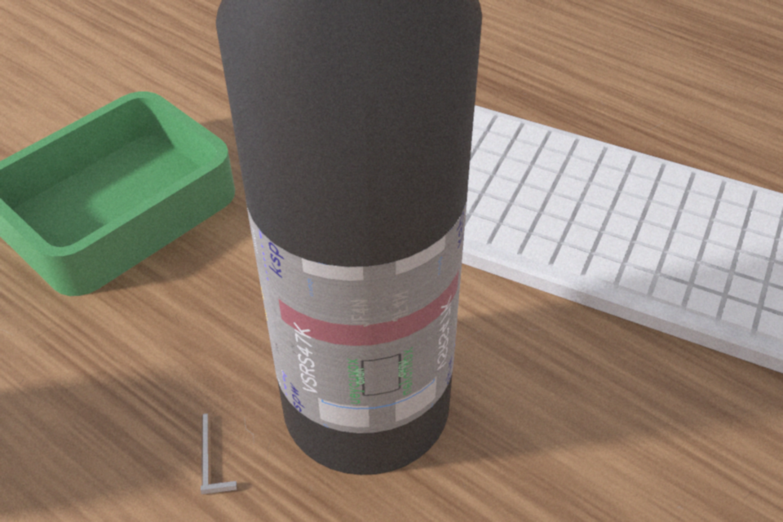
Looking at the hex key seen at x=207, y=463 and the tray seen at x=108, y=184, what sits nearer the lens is the hex key.
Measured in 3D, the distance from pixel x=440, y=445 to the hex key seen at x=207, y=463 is 11.6 cm.
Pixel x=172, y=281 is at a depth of 52.1 cm.
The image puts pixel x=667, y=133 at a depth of 61.0 cm.
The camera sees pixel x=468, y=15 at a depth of 28.0 cm.
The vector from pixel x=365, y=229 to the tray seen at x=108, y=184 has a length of 32.0 cm.
